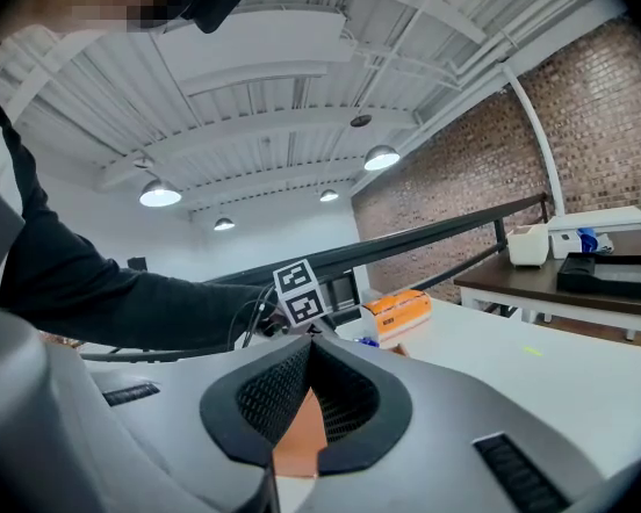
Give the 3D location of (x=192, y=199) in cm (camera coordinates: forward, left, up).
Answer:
(442.4, 392.8, 172.4)

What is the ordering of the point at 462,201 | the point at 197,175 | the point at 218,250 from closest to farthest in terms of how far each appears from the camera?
the point at 462,201, the point at 197,175, the point at 218,250

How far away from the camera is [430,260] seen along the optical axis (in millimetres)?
4410

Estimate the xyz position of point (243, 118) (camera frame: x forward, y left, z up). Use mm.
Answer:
(2425, 1362, 2451)

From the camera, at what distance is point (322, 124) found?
2.747 m

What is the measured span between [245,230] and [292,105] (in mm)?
5077

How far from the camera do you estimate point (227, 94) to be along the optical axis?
184.0 cm

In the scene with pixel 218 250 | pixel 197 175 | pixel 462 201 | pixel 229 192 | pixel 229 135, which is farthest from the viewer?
pixel 218 250

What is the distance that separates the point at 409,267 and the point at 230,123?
596.8 cm

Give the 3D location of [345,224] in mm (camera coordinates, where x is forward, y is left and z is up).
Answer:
(7454, -1084, 1374)

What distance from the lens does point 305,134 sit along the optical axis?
352.8 centimetres

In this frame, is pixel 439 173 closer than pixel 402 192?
Yes

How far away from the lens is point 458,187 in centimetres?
302.1

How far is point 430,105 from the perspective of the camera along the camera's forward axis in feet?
9.214

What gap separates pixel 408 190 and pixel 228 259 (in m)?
6.770

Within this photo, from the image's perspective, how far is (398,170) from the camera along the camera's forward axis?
14.900 ft

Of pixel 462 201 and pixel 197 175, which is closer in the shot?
pixel 462 201

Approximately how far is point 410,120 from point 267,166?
4.004 meters

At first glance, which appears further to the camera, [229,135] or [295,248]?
[295,248]

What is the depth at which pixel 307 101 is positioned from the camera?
97.03 inches

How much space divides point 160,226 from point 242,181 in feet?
9.442

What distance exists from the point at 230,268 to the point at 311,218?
3.894 metres

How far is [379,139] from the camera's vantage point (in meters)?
4.355
